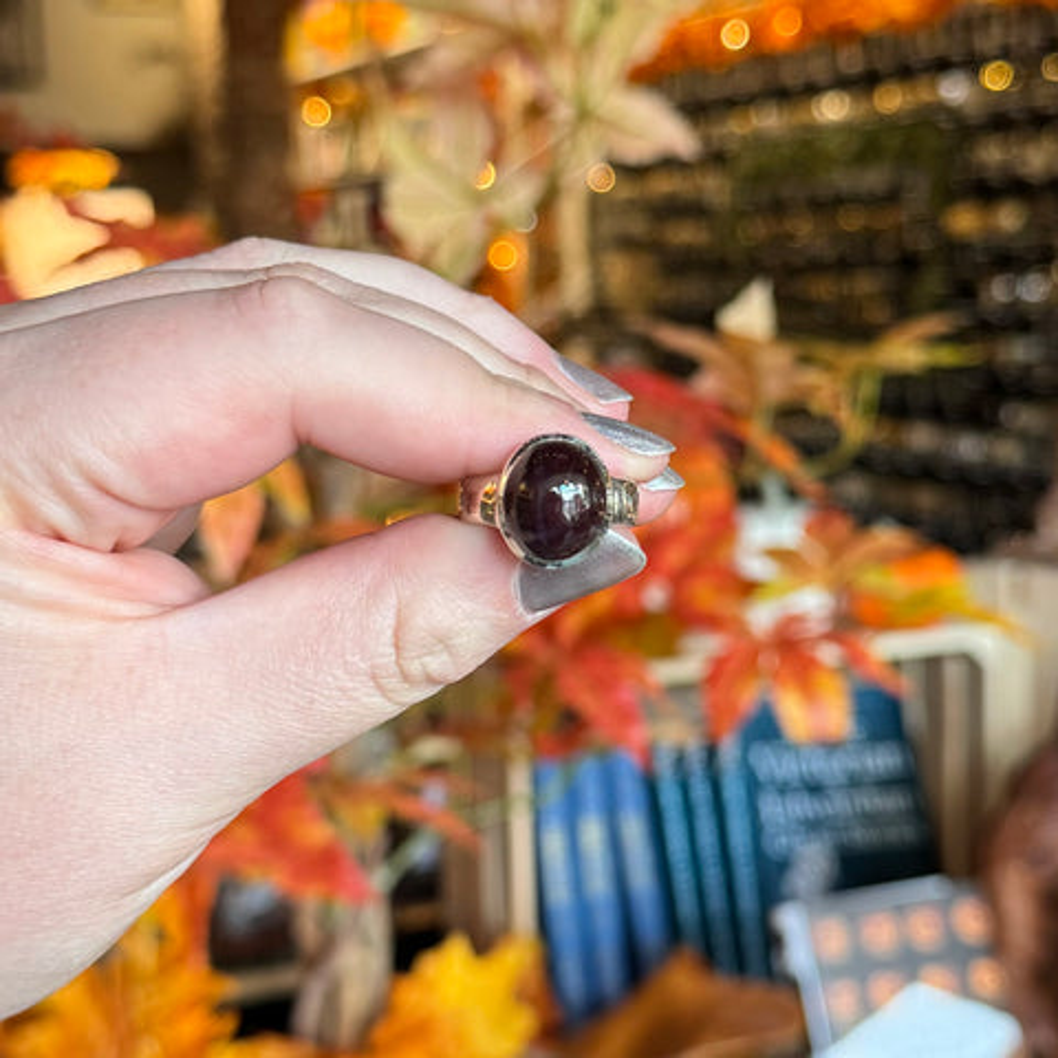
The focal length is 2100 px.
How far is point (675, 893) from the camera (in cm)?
153.3
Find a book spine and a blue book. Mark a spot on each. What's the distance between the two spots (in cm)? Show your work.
Book spine: pixel (560, 891), depth ≈ 149.3 cm
Blue book: pixel (818, 814), depth ≈ 156.1 cm
Gap in the image plane ≈ 19.8 cm
Depth gap = 156.1 - 149.3 = 6.8 cm
Total distance = √(gap in the image plane² + depth gap²) = √(19.8² + 6.8²) = 20.9 cm
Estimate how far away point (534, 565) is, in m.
0.73
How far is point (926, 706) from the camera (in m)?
1.61
